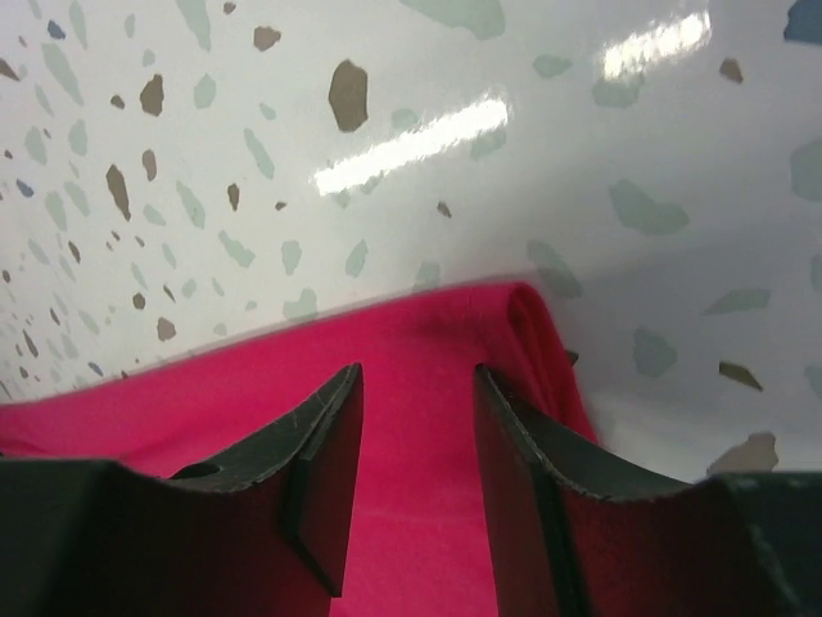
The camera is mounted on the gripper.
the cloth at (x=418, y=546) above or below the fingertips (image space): below
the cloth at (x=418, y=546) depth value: 0.22m
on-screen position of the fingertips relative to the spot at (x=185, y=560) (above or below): above
